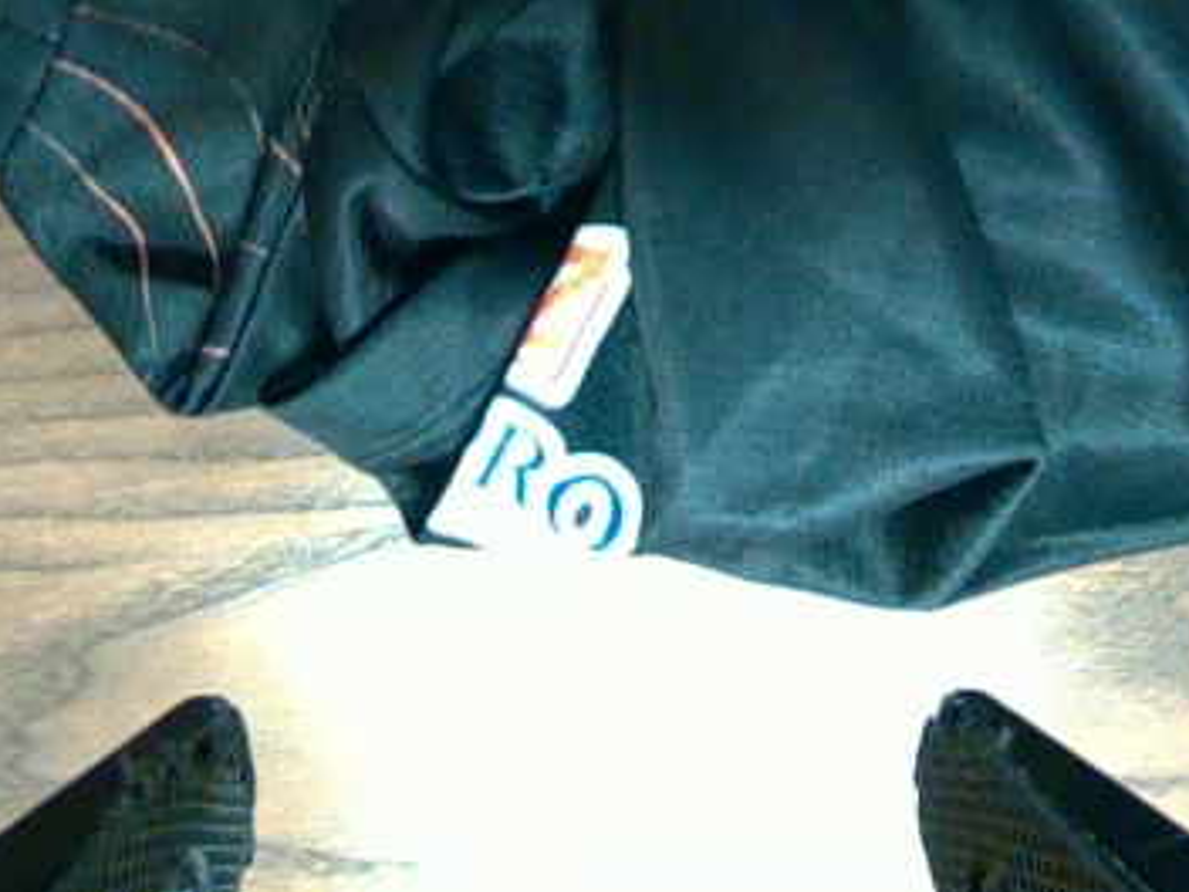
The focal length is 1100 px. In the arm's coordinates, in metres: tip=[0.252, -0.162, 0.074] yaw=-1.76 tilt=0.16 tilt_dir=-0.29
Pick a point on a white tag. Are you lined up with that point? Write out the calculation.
White tag: pixel (538, 498)
Spot straight below the gripper: (575, 457)
Offset right in the picture ≈ -0.006 m
Offset up in the picture ≈ -0.007 m
Picture right, in the arm's axes = (cos(yaw), sin(yaw)) = (cos(-1.76), sin(-1.76)) = (-0.188, -0.982)
Picture up, in the arm's axes = (-sin(yaw), cos(yaw)) = (0.982, -0.188)
Move = offset right × picture right + offset up × picture up = -0.006 × (-0.188, -0.982) + (-0.007) × (0.982, -0.188) = (-0.006, 0.007) m
Goal = tip + move = (0.252, -0.162) + (-0.006, 0.007) = (0.246, -0.155) m
Length of the move = √((-0.006)² + 0.007²) = 0.009 m
Lined up (within 0.02 m)? 0.009 < 0.02, so yes
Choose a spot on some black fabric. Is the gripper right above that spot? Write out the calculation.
Black fabric: pixel (1102, 295)
Spot straight below the gripper: (575, 457)
Offset right in the picture ≈ 0.077 m
Offset up in the picture ≈ 0.024 m
Picture right, in the arm's axes = (cos(yaw), sin(yaw)) = (cos(-1.76), sin(-1.76)) = (-0.188, -0.982)
Picture up, in the arm's axes = (-sin(yaw), cos(yaw)) = (0.982, -0.188)
Move = offset right × picture right + offset up × picture up = 0.077 × (-0.188, -0.982) + 0.024 × (0.982, -0.188) = (0.009, -0.080) m
Goal = tip + move = (0.252, -0.162) + (0.009, -0.080) = (0.261, -0.242) m
Length of the move = √(0.009² + (-0.080)²) = 0.081 m
Lined up (within 0.02 m)? 0.081 ≥ 0.02, so no
